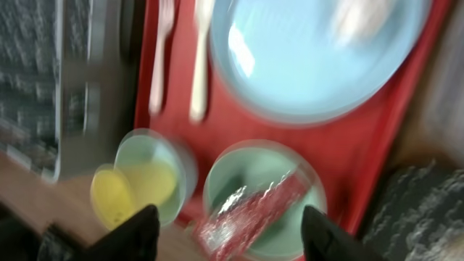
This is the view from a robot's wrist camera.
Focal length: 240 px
How far apart sideways are the gripper tips and the red tray seen at <344, 146>, and in what direction?
111 mm right

How much more forward travel do the fingers need to be level with the red tray seen at <344, 146>?
about 132 mm

